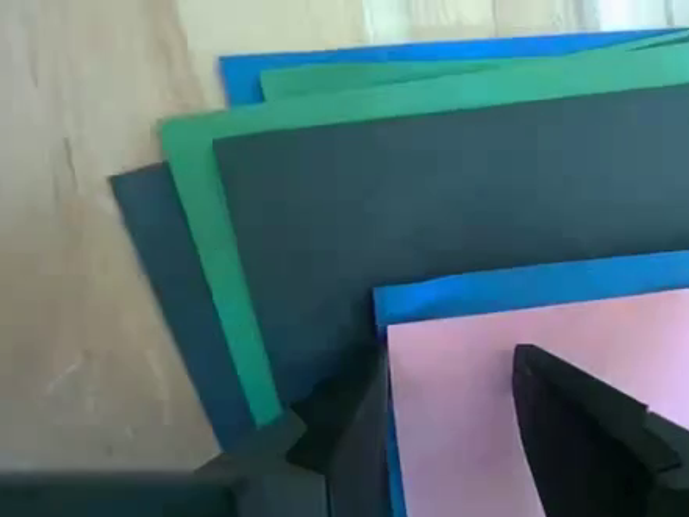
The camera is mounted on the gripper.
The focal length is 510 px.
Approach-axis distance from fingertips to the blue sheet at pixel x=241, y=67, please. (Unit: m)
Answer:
0.009
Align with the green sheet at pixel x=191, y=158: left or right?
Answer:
left
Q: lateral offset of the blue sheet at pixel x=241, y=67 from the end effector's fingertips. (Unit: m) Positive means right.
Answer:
-0.043
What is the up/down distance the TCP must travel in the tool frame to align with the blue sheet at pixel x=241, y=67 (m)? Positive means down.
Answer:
-0.060
